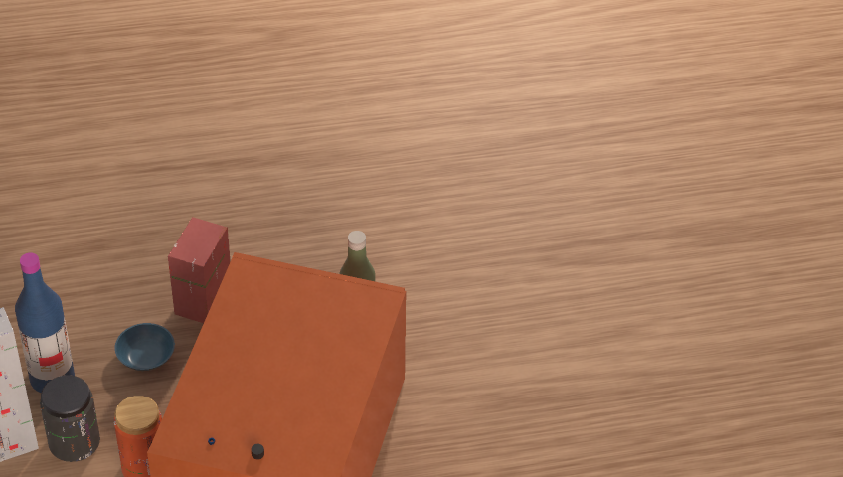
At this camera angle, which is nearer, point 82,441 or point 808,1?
point 82,441

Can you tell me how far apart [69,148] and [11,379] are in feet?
2.385

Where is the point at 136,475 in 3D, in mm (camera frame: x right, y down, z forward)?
(-460, 383, 3291)

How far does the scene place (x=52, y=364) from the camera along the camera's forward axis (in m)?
3.381

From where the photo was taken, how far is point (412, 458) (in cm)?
336.0

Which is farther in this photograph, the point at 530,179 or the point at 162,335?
the point at 530,179

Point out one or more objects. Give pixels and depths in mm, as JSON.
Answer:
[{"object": "bowl", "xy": [144, 346], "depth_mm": 3504}, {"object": "jar", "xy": [136, 433], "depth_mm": 3210}]

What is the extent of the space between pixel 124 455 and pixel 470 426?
0.576m

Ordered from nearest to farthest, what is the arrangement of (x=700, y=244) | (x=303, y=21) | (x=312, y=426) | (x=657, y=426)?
(x=312, y=426), (x=657, y=426), (x=700, y=244), (x=303, y=21)

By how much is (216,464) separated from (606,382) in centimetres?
75.1

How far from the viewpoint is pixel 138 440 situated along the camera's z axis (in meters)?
3.219

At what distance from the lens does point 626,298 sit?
3.597 m

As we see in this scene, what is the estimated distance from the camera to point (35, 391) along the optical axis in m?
3.442

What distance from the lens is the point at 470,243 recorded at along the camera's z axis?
12.066 feet

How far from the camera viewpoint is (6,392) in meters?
3.226

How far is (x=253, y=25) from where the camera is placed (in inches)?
159.74

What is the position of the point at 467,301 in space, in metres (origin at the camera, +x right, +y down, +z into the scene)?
(0.081, 0.111, 3.587)

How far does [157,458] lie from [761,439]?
3.331 ft
